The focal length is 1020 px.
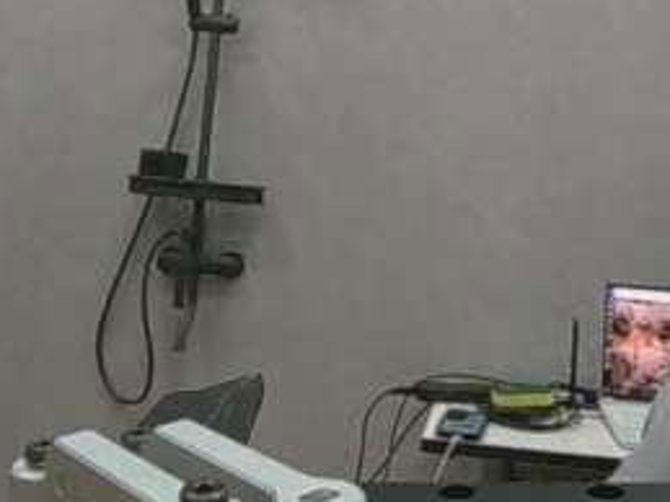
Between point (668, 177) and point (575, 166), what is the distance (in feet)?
0.67

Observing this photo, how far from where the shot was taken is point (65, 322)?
2.43m

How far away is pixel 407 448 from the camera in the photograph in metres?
2.28

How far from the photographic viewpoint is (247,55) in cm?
230.8

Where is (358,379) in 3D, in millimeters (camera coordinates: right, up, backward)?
(59, -282, -2305)

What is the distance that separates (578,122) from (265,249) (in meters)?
0.75

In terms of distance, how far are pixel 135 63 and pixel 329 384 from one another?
33.52 inches

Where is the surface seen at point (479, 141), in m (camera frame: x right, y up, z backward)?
(0.323, 0.244, -2.219)

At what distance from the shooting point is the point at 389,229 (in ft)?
7.45

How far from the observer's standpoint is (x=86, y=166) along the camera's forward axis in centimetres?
239.5

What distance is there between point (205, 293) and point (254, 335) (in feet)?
0.48

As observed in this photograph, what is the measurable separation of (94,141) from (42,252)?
28.2 centimetres

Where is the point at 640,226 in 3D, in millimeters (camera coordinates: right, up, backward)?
(669, 53, -2164)

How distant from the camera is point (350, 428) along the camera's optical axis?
2.32m

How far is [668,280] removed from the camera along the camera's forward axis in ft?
7.08

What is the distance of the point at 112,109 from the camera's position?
93.52 inches

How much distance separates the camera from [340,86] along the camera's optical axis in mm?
2271

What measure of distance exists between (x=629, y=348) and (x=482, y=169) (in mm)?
514
